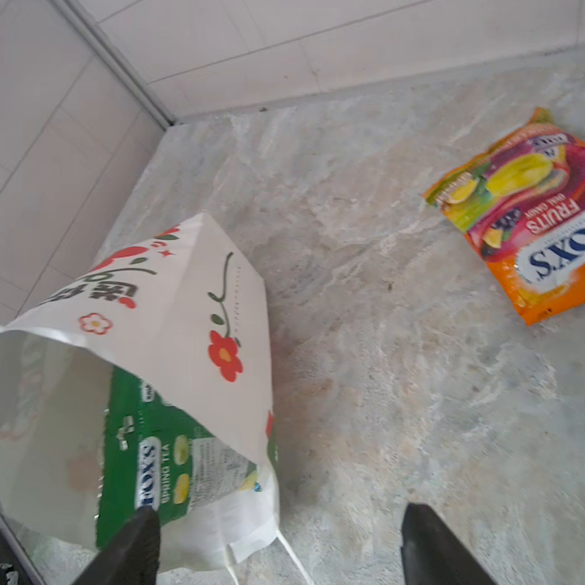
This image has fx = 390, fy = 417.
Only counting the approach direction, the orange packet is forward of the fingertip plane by 0.249 meters.
